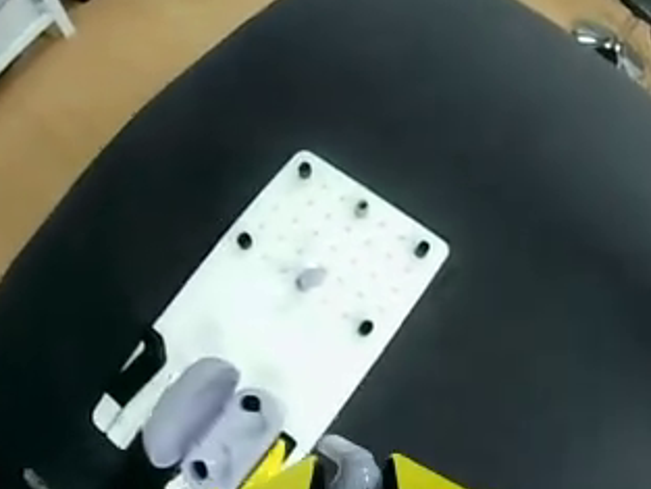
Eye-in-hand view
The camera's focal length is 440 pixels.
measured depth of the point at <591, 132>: 41.5 cm.
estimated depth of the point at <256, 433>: 15.4 cm.
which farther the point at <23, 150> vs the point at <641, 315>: The point at <23, 150>.
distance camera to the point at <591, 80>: 44.6 cm.
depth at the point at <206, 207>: 38.1 cm.
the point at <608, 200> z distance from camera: 38.5 cm.
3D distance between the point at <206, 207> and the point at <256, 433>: 26.2 cm.
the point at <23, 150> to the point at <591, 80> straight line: 170.4 cm.
